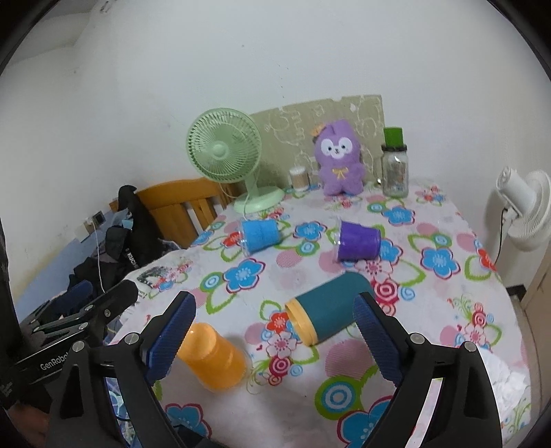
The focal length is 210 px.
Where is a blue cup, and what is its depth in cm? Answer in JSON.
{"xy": [259, 235], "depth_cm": 42.6}
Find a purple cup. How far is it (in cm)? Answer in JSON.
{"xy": [358, 241], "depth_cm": 32.1}
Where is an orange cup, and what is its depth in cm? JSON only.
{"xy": [219, 364], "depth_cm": 19.2}
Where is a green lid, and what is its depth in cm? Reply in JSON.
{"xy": [393, 134], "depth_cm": 42.1}
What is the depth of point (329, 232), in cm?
45.1
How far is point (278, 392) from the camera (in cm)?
19.9
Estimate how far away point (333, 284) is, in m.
0.26
